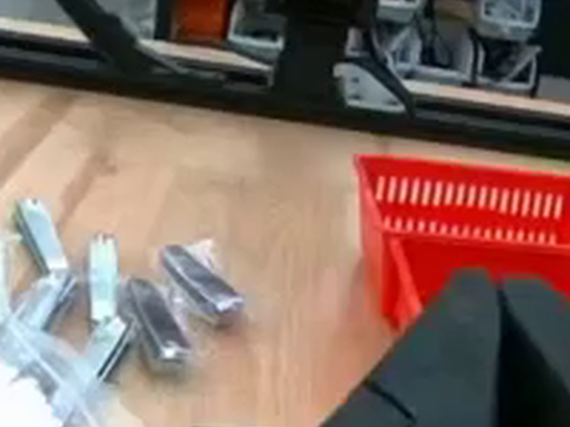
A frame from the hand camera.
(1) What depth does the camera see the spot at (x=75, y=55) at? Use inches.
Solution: Looks like 31.3 in.
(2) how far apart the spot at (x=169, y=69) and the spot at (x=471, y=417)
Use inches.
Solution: About 28.5 in, straight-line.
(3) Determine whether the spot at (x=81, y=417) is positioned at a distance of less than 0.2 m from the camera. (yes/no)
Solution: No.
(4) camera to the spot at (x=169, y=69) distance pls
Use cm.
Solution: About 77.3 cm.
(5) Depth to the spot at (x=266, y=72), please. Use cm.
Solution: Somewhere near 81.6 cm.
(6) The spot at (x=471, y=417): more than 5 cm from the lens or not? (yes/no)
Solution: Yes.
